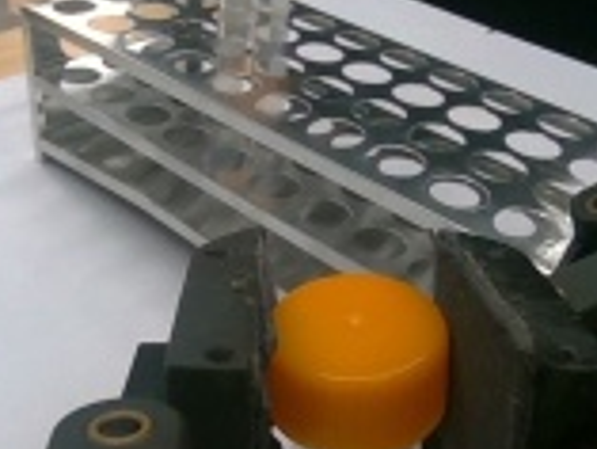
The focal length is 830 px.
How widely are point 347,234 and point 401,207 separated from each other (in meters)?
0.038

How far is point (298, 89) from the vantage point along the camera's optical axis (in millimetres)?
296

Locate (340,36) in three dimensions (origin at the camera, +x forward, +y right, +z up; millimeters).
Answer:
(344, 17, 76)

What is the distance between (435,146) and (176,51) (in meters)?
0.109

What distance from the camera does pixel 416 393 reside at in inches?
3.46

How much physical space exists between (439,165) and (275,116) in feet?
0.187

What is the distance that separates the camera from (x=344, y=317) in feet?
0.305

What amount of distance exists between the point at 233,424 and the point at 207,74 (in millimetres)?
238

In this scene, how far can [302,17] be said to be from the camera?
1.174 ft

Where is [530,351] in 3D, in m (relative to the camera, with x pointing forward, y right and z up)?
(0.076, 0.021, -0.012)

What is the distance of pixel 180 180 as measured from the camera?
0.327 metres

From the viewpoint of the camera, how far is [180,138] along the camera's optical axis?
1.040ft

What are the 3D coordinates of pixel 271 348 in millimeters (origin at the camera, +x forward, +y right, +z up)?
(89, -3, -13)

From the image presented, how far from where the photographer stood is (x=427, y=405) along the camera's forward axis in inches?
3.52

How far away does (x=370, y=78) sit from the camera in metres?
0.309

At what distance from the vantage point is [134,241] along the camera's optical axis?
0.335 m
